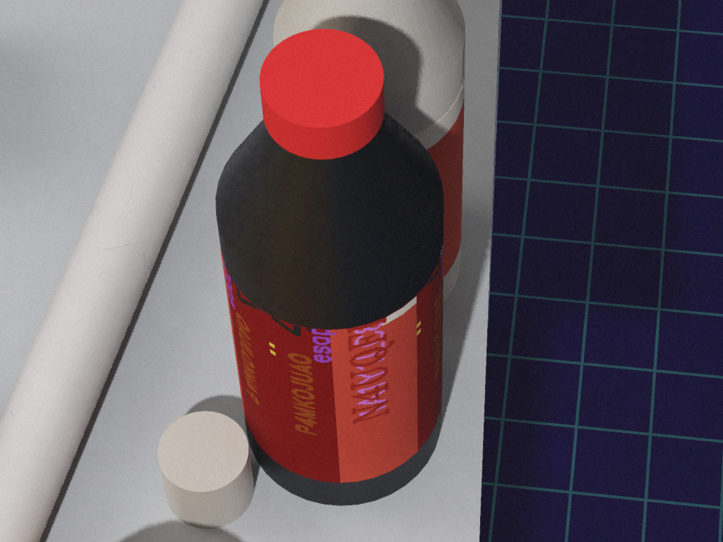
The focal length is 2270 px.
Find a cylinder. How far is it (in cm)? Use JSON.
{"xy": [206, 469], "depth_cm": 65.5}
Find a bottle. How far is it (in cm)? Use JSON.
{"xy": [334, 276], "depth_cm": 57.3}
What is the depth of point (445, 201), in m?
0.665
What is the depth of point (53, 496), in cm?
66.2
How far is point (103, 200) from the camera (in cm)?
70.8
